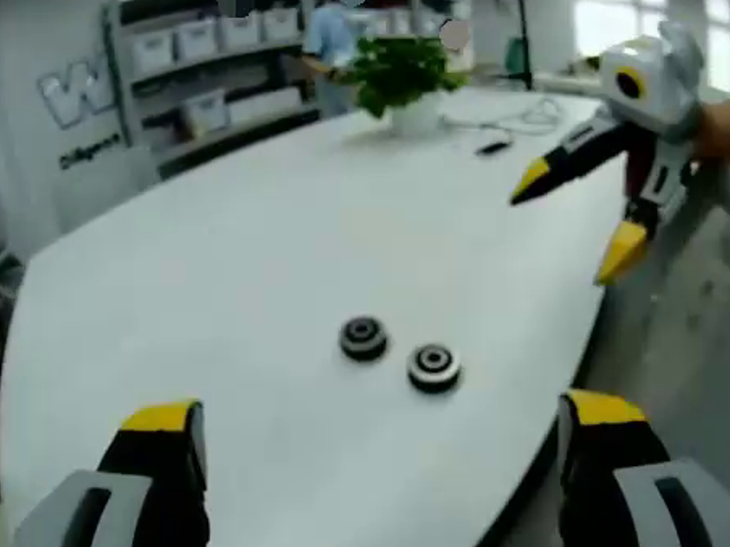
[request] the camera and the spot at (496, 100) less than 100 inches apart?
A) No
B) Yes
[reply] B)
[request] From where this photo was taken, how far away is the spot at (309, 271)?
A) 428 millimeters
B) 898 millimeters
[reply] A)
